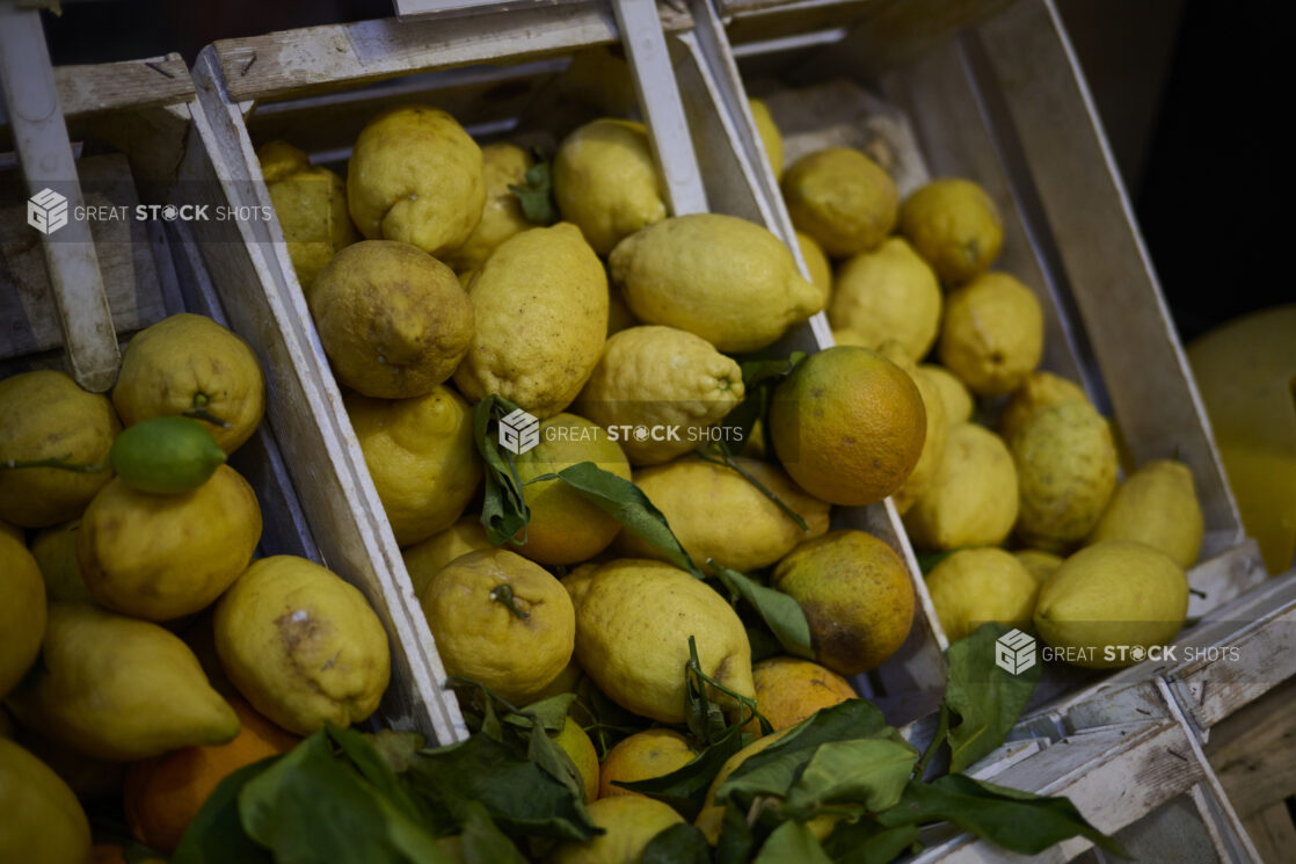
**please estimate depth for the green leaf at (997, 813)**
56.0 cm

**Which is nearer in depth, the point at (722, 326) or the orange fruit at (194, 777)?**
the orange fruit at (194, 777)

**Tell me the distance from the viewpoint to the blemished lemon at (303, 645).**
54.1 cm

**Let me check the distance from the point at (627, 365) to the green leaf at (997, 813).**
30.0 cm

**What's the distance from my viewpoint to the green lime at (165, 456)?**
51.8 cm

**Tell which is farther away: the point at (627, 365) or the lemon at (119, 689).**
the point at (627, 365)

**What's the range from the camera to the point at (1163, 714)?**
63.8 cm

